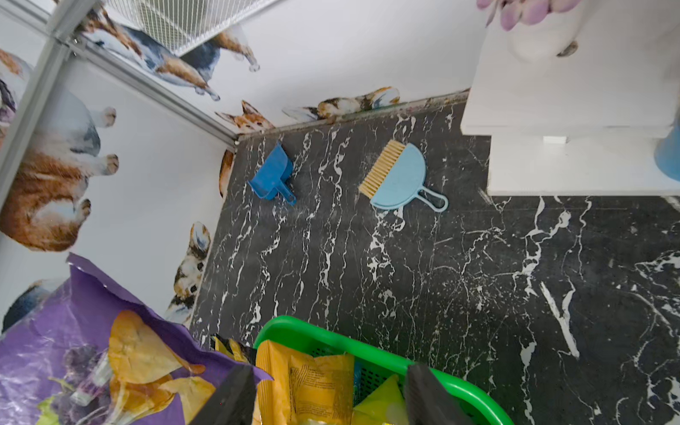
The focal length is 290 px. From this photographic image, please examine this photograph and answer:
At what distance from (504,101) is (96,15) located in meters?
0.70

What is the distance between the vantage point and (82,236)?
608mm

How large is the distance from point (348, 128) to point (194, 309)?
25.52 inches

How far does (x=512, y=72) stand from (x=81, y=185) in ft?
2.63

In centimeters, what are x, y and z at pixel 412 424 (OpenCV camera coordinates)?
(2.2, 6.1, 8.9)

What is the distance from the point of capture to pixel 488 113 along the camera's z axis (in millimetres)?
298

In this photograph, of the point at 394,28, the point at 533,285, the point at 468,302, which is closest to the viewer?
the point at 533,285

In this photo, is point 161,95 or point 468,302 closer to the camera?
point 468,302

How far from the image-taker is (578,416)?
12.55 inches

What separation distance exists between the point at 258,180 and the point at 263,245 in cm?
16.4

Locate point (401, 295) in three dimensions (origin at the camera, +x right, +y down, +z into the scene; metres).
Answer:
(0.097, 0.123, 0.461)

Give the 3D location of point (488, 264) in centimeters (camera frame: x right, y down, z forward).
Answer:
(20.6, 6.8, 40.7)

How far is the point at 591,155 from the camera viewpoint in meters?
0.37

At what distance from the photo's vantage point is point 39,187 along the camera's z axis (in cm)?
55.0

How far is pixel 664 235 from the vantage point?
324mm

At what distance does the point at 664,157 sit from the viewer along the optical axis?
12.45 inches

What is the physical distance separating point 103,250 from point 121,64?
1.313ft

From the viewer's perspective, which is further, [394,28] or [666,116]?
[394,28]

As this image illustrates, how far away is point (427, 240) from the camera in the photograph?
0.46 m

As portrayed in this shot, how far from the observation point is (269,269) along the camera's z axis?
64.1 cm

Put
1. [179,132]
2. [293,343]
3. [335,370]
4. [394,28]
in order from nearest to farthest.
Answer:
[335,370] → [394,28] → [293,343] → [179,132]

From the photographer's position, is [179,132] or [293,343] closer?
[293,343]

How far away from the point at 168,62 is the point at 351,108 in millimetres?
412
